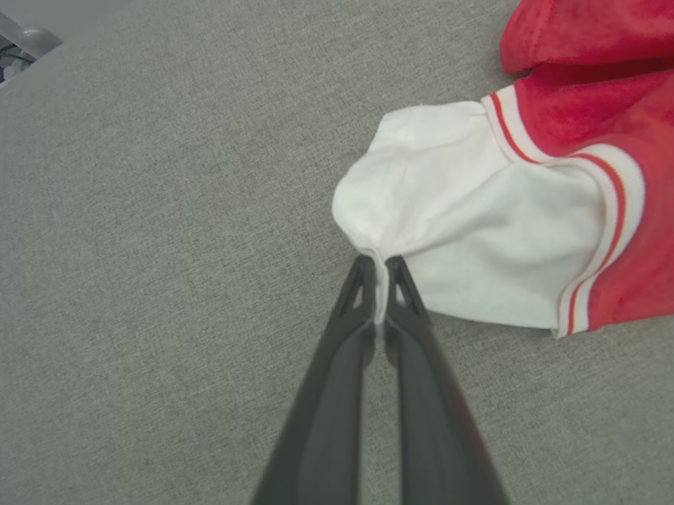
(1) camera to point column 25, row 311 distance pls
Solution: Approximately 8.4 in.
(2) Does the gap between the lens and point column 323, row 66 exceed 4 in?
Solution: yes
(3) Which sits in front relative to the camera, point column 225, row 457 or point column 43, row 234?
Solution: point column 225, row 457
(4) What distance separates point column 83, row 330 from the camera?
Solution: Somewhere near 7.9 in.
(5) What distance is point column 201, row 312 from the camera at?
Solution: 7.3 in from the camera.
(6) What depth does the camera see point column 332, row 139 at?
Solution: About 7.3 in from the camera.
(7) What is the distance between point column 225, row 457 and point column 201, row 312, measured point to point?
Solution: Estimated: 2.8 in.
